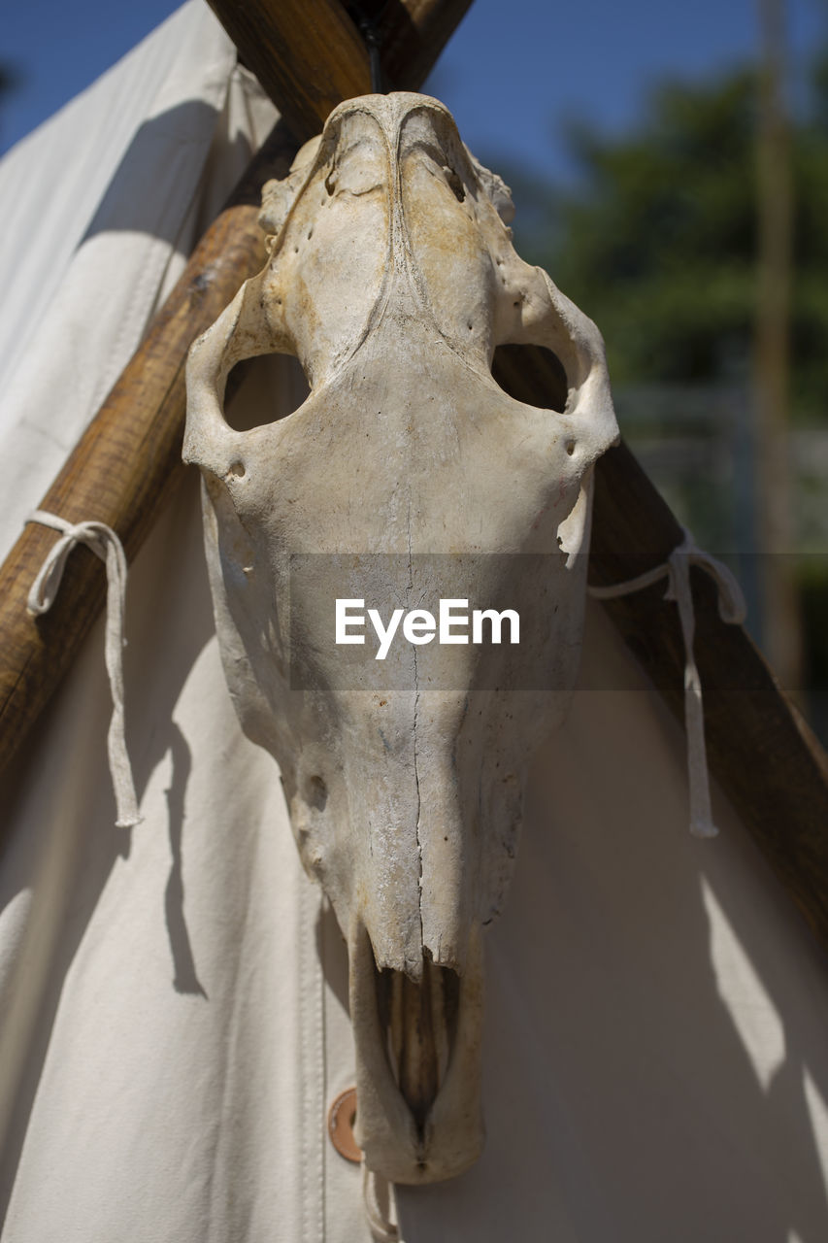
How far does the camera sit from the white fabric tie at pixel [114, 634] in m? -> 0.884
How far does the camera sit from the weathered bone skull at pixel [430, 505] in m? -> 0.755
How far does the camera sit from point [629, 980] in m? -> 0.980
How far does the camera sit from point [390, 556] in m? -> 0.755
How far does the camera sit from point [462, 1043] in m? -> 0.812
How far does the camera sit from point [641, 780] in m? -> 1.016
